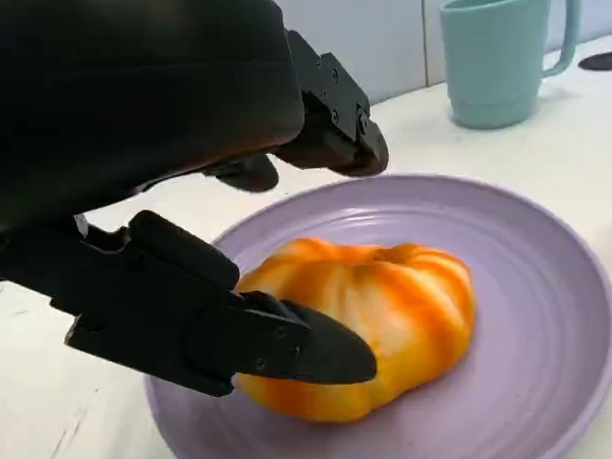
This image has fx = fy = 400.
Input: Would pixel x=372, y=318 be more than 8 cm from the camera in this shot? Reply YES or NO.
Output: YES
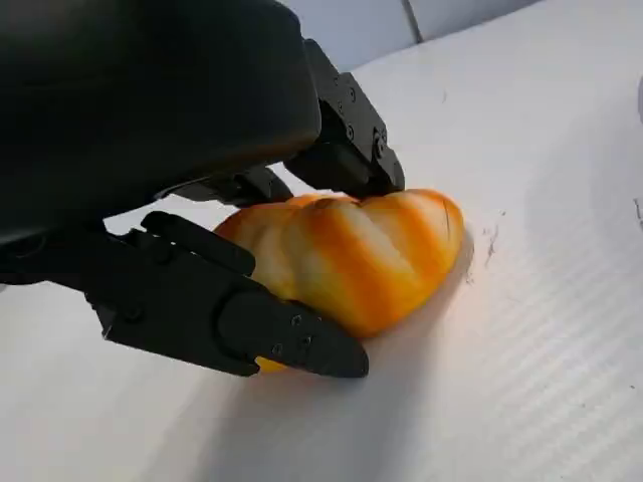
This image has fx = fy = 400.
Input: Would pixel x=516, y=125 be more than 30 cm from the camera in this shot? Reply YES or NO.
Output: NO
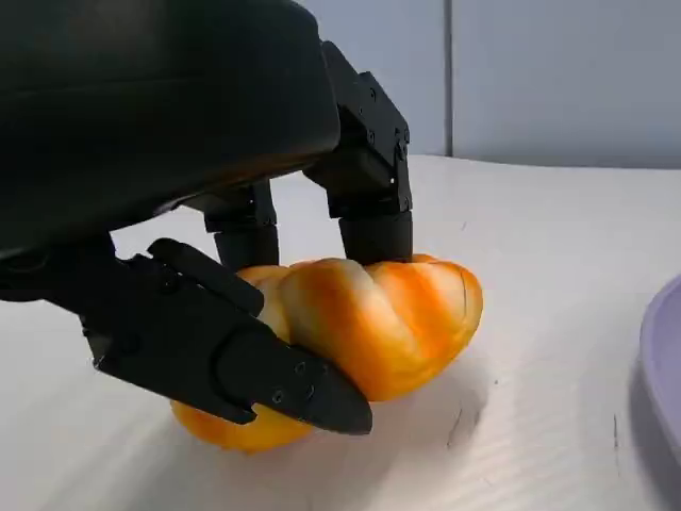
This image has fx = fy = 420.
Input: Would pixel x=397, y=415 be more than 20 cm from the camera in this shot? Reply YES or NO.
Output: NO
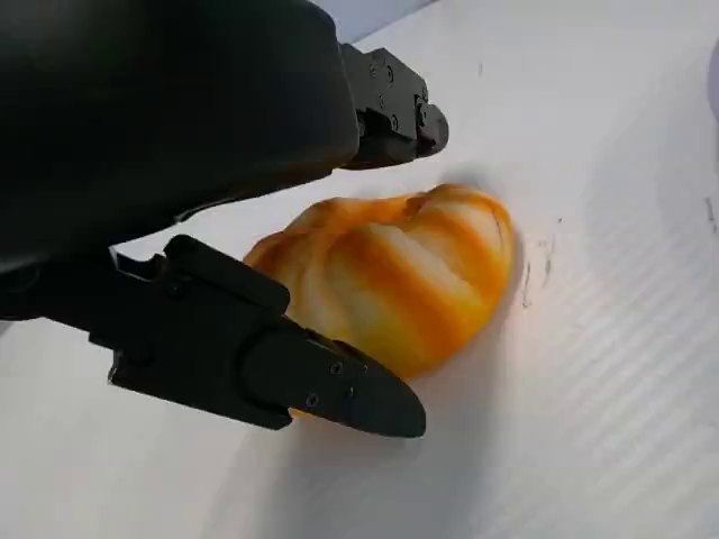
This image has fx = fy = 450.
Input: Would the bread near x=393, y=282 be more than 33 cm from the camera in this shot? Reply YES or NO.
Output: NO
